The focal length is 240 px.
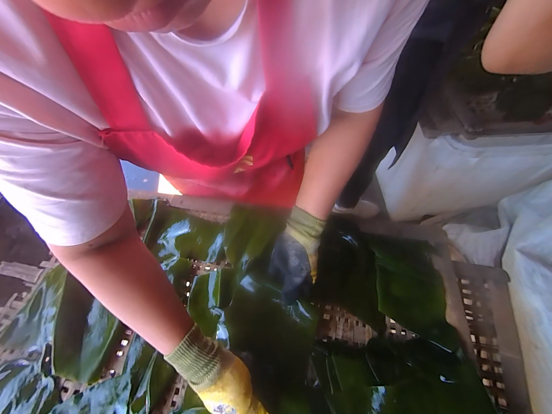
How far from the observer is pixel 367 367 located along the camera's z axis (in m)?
0.39

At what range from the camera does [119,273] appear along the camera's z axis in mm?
314

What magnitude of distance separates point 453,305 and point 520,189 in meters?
0.72

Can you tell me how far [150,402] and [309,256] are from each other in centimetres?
35.2

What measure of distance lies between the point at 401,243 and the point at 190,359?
461 millimetres

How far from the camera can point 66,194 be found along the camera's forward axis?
217 millimetres

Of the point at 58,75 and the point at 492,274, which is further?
the point at 492,274

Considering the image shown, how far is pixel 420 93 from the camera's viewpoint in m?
0.55

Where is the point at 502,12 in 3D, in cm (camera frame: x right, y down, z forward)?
(35.1, -30.1, 36.7)

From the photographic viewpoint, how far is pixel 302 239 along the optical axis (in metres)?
0.39

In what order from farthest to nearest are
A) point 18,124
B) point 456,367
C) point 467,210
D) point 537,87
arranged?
point 467,210
point 537,87
point 456,367
point 18,124

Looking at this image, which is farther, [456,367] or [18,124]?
[456,367]

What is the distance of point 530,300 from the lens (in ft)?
1.65

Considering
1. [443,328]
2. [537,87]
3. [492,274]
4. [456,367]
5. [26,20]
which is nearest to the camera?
[26,20]

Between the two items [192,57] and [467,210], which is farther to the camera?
[467,210]

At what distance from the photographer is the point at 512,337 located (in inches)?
17.44

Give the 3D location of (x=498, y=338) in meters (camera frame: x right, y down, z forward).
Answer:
(0.415, 0.245, 0.441)

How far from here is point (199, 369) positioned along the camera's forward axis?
1.018ft

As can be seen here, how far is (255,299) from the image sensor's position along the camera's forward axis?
46.6cm

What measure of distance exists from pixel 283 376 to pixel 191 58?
0.46m

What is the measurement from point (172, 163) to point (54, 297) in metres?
0.42

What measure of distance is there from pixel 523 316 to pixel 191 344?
66.8 cm

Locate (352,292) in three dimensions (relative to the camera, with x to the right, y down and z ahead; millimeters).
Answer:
(158, 176, 488)
